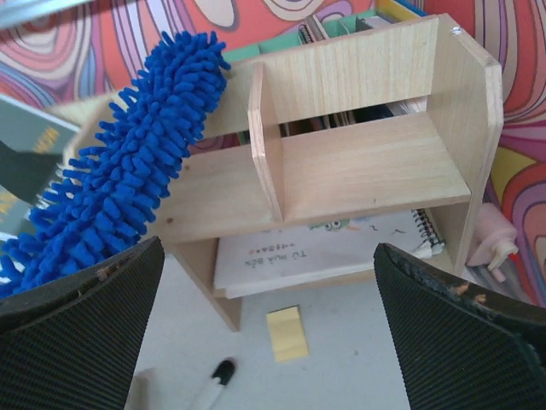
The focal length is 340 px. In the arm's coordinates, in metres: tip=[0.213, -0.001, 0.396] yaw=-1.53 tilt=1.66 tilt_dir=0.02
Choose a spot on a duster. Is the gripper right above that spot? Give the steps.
Duster: pixel (129, 189)
Going straight down, the gripper lands at: (320, 366)
Gap right in the image ≈ -0.113 m
Gap up in the image ≈ 0.092 m
Image right, in the arm's axes = (cos(yaw), sin(yaw)) = (cos(-1.53), sin(-1.53)) = (0.041, -0.999)
Image up, in the arm's axes = (-sin(yaw), cos(yaw)) = (0.999, 0.041)
Move = gap right × image right + gap up × image up = -0.113 × (0.041, -0.999) + 0.092 × (0.999, 0.041) = (0.087, 0.117) m
Goal = tip + move = (0.213, -0.001) + (0.087, 0.117) = (0.300, 0.116) m
Length of the move = √(0.087² + 0.117²) = 0.146 m
Lined up (within 0.02 m)? 0.146 ≥ 0.02, so no
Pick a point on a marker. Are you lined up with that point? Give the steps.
Marker: pixel (214, 379)
Going straight down, the gripper lands at: (320, 366)
Gap right in the image ≈ -0.182 m
Gap up in the image ≈ 0.073 m (as if seen from straight overhead; perspective puts the point's pixel below the landing spot)
Image right, in the arm's axes = (cos(yaw), sin(yaw)) = (cos(-1.53), sin(-1.53)) = (0.041, -0.999)
Image up, in the arm's axes = (-sin(yaw), cos(yaw)) = (0.999, 0.041)
Move = gap right × image right + gap up × image up = -0.182 × (0.041, -0.999) + 0.073 × (0.999, 0.041) = (0.065, 0.185) m
Goal = tip + move = (0.213, -0.001) + (0.065, 0.185) = (0.278, 0.184) m
Length of the move = √(0.065² + 0.185²) = 0.196 m
Lined up (within 0.02 m)? 0.196 ≥ 0.02, so no
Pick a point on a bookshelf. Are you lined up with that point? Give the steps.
Bookshelf: pixel (358, 171)
Going straight down, the gripper lands at: (320, 366)
Gap right in the image ≈ 0.061 m
Gap up in the image ≈ 0.198 m
Image right, in the arm's axes = (cos(yaw), sin(yaw)) = (cos(-1.53), sin(-1.53)) = (0.041, -0.999)
Image up, in the arm's axes = (-sin(yaw), cos(yaw)) = (0.999, 0.041)
Move = gap right × image right + gap up × image up = 0.061 × (0.041, -0.999) + 0.198 × (0.999, 0.041) = (0.200, -0.053) m
Goal = tip + move = (0.213, -0.001) + (0.200, -0.053) = (0.413, -0.054) m
Length of the move = √(0.200² + (-0.053)²) = 0.207 m
Lined up (within 0.02 m)? 0.207 ≥ 0.02, so no
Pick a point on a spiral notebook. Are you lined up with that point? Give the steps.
Spiral notebook: pixel (333, 248)
Going straight down, the gripper lands at: (320, 366)
Gap right in the image ≈ 0.018 m
Gap up in the image ≈ 0.184 m
Image right, in the arm's axes = (cos(yaw), sin(yaw)) = (cos(-1.53), sin(-1.53)) = (0.041, -0.999)
Image up, in the arm's axes = (-sin(yaw), cos(yaw)) = (0.999, 0.041)
Move = gap right × image right + gap up × image up = 0.018 × (0.041, -0.999) + 0.184 × (0.999, 0.041) = (0.185, -0.010) m
Goal = tip + move = (0.213, -0.001) + (0.185, -0.010) = (0.398, -0.011) m
Length of the move = √(0.185² + (-0.010)²) = 0.185 m
Lined up (within 0.02 m)? 0.185 ≥ 0.02, so no
